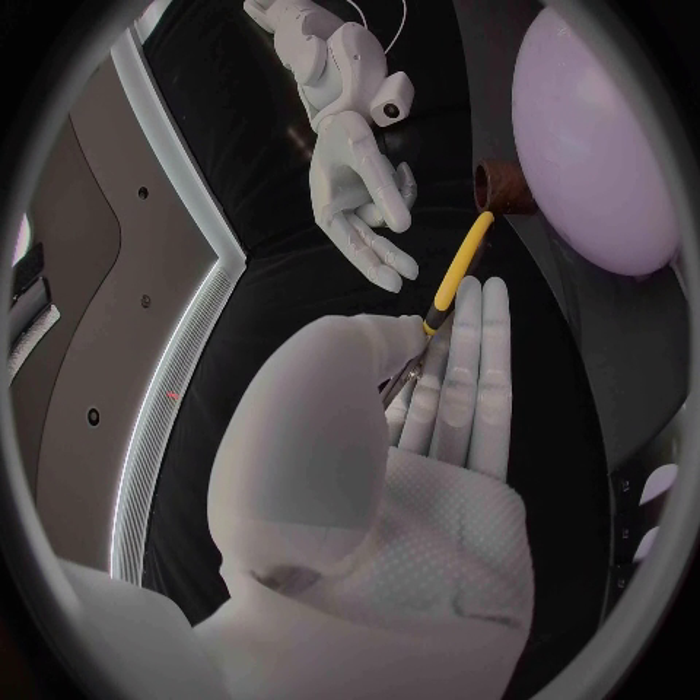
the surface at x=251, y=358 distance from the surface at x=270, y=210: 94.3 cm
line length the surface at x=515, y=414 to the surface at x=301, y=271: 118.4 cm
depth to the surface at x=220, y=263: 133.0 cm
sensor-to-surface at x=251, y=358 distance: 94.0 cm
